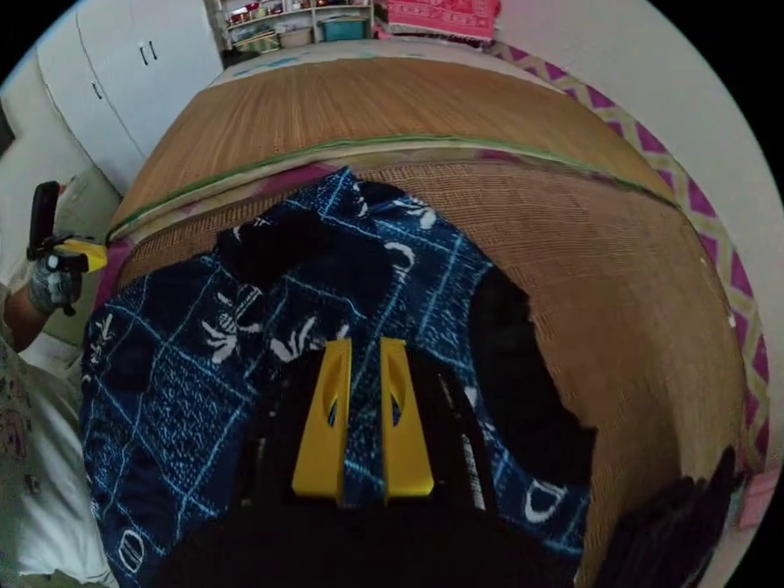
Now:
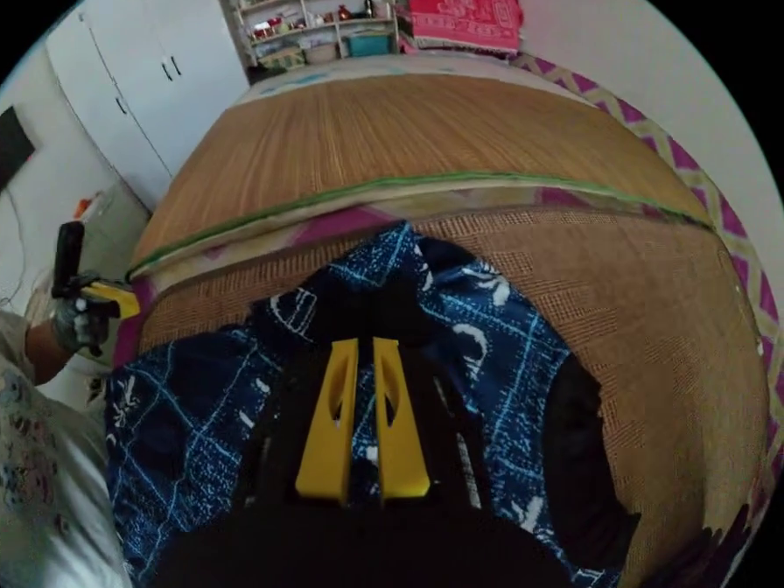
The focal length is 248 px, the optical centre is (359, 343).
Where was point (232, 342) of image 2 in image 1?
[200, 266]
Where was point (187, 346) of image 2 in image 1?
[161, 275]
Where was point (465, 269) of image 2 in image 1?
[396, 202]
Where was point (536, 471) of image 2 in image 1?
[466, 362]
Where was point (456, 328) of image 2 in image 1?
[387, 245]
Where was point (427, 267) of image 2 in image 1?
[363, 199]
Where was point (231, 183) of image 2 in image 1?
[204, 150]
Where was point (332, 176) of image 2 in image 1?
[292, 140]
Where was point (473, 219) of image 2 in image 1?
[410, 168]
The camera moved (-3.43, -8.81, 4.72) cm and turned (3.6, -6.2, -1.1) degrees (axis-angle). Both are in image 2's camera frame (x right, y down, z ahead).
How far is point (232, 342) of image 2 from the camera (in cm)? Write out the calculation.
In image 1: (200, 266)
Lens distortion: too large to triangulate
Depth by eye ≈ 27.0 cm
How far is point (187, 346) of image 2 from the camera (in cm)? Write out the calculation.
In image 1: (161, 275)
Lens distortion: too large to triangulate
Depth by eye ≈ 27.2 cm
